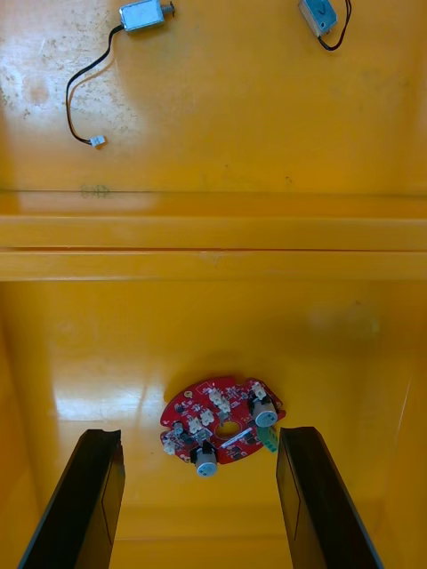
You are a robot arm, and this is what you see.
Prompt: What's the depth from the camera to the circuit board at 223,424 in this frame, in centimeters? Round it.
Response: Close to 26 centimeters.

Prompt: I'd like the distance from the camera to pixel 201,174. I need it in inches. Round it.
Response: Close to 8 inches.

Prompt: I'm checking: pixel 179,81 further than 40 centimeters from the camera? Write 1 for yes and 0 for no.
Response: 0

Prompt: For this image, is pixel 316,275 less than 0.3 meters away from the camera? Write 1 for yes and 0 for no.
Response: 1

